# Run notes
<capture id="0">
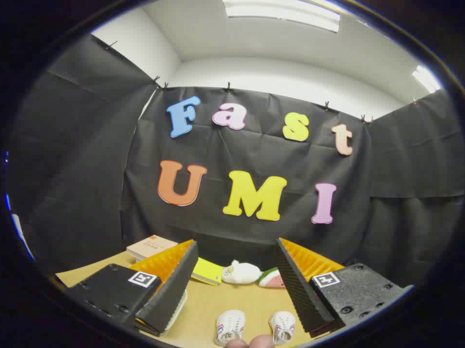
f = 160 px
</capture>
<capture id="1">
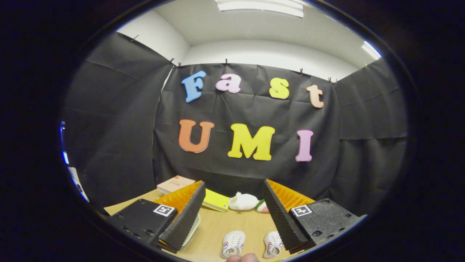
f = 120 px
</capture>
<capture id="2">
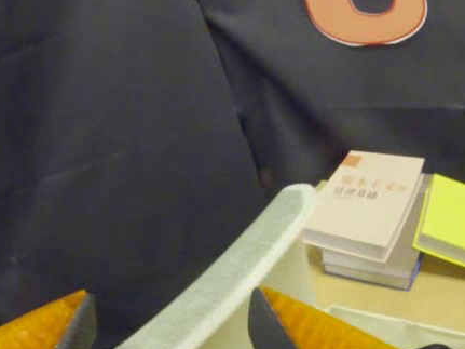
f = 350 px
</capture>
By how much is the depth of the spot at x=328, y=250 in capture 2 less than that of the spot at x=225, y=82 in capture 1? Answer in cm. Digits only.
36.0
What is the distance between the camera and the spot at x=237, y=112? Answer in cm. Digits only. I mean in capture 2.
95.0
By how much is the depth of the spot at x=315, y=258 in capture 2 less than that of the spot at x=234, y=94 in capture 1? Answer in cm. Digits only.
24.4
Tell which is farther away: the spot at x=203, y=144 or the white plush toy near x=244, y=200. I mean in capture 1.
spot at x=203, y=144
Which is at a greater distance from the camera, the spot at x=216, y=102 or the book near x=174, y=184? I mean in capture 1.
spot at x=216, y=102
